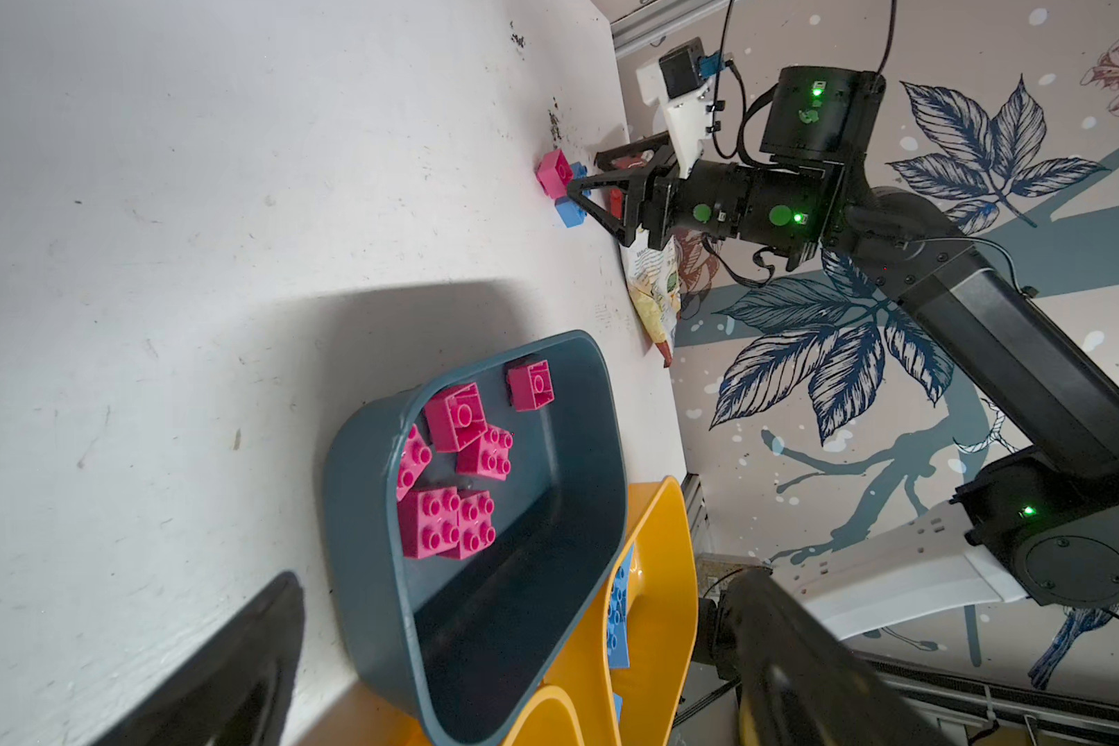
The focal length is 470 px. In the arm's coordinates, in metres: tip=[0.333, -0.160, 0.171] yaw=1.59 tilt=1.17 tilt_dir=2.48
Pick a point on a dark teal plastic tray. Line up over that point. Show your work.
Dark teal plastic tray: at (458, 633)
Going straight down, the gripper lands at: (166, 551)
Offset right in the image ≈ 0.162 m
Offset up in the image ≈ -0.056 m
Image right, in the arm's axes = (cos(yaw), sin(yaw)) = (cos(1.59), sin(1.59)) = (-0.019, 1.000)
Image up, in the arm's axes = (-sin(yaw), cos(yaw)) = (-1.000, -0.019)
Move = offset right × image right + offset up × image up = 0.162 × (-0.019, 1.000) + (-0.056) × (-1.000, -0.019) = (0.053, 0.163) m
New position = tip + move = (0.333, -0.160) + (0.053, 0.163) = (0.386, 0.003) m
Length of the move = √(0.053² + 0.163²) = 0.171 m
Lined up before the move (within 0.02 m)? 0.171 ≥ 0.02, so no
